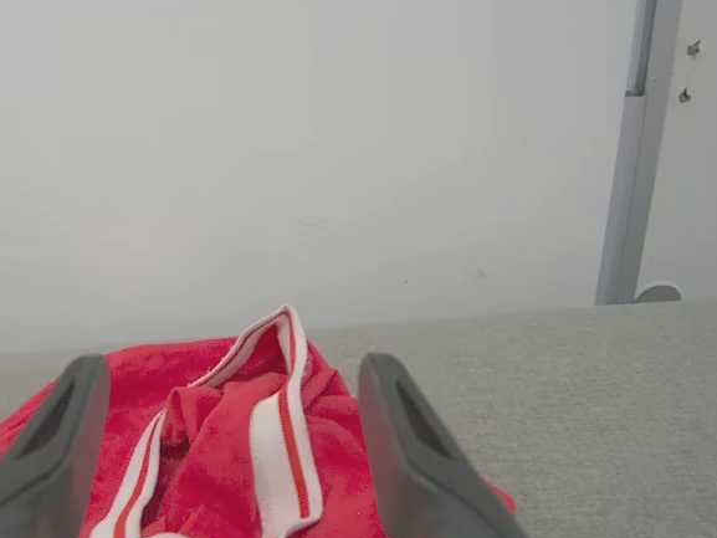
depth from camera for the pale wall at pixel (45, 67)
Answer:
407 mm
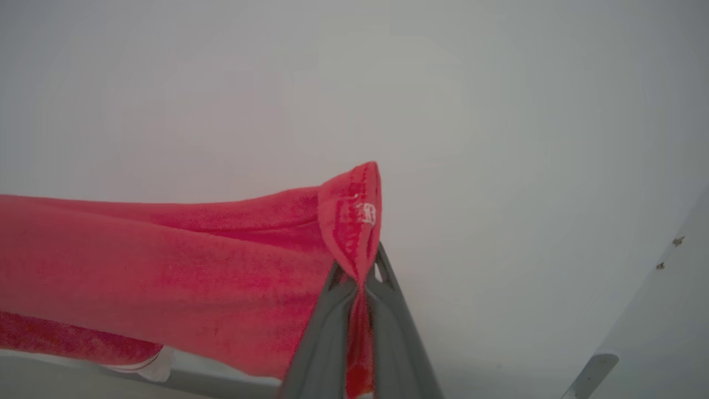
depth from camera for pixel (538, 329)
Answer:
277 mm
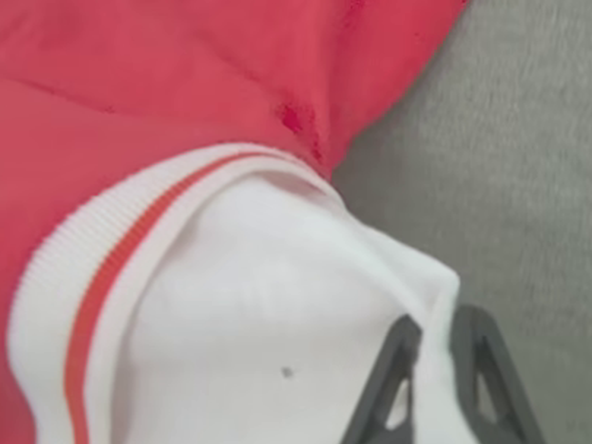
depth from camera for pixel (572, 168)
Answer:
215 mm
